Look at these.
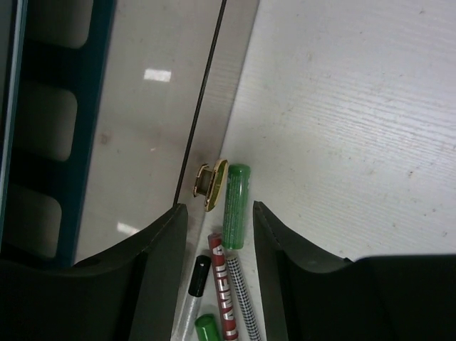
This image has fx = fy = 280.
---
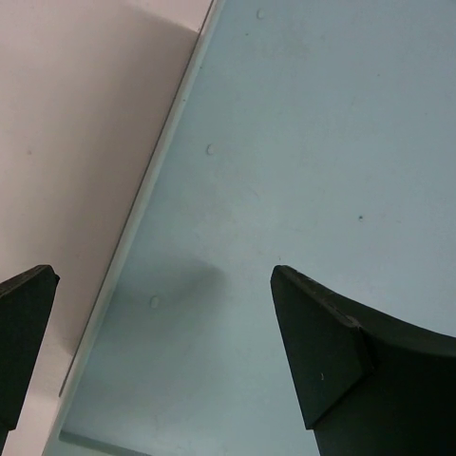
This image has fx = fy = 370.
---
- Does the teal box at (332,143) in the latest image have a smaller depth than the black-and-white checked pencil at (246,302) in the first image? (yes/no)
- Yes.
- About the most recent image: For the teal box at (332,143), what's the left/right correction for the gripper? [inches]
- 3.4 inches right.
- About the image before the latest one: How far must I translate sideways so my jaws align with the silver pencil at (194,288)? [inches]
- 1.0 inches left.
